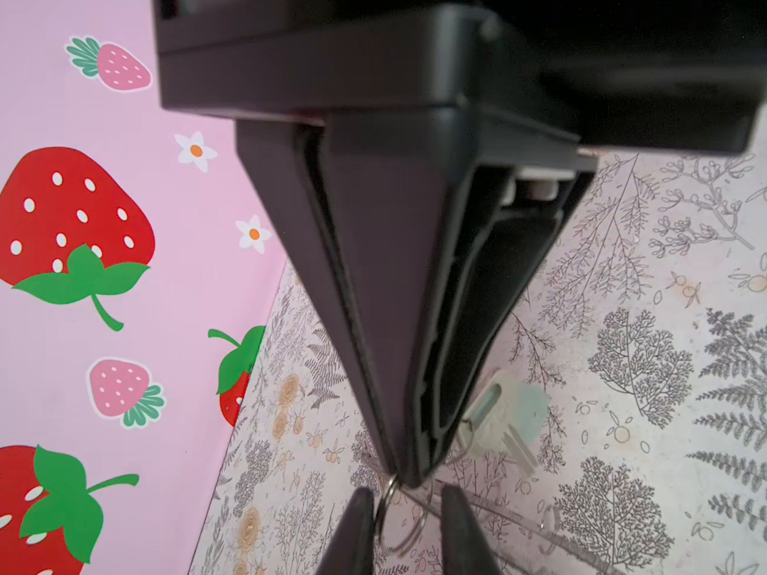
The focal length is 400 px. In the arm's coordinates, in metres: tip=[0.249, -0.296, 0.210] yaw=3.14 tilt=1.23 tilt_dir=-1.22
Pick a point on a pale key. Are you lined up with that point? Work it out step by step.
Pale key: at (504, 417)
Spot straight below the gripper: (661, 547)
Offset right in the image ≈ -0.082 m
Offset up in the image ≈ 0.083 m
Image right, in the arm's axes = (cos(yaw), sin(yaw)) = (cos(3.14), sin(3.14)) = (-1.000, 0.002)
Image up, in the arm's axes = (-sin(yaw), cos(yaw)) = (-0.002, -1.000)
Move = offset right × image right + offset up × image up = -0.082 × (-1.000, 0.002) + 0.083 × (-0.002, -1.000) = (0.082, -0.083) m
New position = tip + move = (0.249, -0.296) + (0.082, -0.083) = (0.331, -0.379) m
Distance to move = √(0.082² + (-0.083)²) = 0.117 m
Lined up (within 0.02 m)? 0.117 ≥ 0.02, so no
